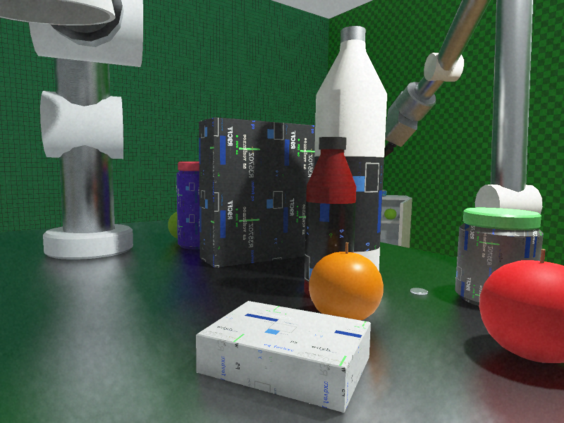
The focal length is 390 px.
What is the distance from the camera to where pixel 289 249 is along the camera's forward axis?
597 millimetres

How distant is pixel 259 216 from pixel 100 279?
0.732ft

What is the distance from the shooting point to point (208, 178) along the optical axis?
54.3cm

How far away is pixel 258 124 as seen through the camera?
0.548 meters

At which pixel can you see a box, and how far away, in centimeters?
[287, 352], 23.8 centimeters

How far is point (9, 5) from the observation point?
24.5 centimetres

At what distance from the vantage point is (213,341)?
25.7 centimetres

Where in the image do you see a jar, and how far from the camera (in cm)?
(493, 245), 38.5 cm

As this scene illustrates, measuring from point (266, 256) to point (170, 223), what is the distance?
0.233 metres

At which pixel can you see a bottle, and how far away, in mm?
(329, 205), 406 mm

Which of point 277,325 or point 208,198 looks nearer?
point 277,325

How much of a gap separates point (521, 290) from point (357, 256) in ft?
0.423

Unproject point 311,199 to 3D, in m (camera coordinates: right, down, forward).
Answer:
(0.032, -0.013, 0.417)

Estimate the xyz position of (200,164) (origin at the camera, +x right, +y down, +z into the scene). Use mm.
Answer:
(-120, -69, 569)

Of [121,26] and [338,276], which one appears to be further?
[121,26]

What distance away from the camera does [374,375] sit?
26.7cm

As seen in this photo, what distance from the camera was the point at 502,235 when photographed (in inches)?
14.98

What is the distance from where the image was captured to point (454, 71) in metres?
0.772

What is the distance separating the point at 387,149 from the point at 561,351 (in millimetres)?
693
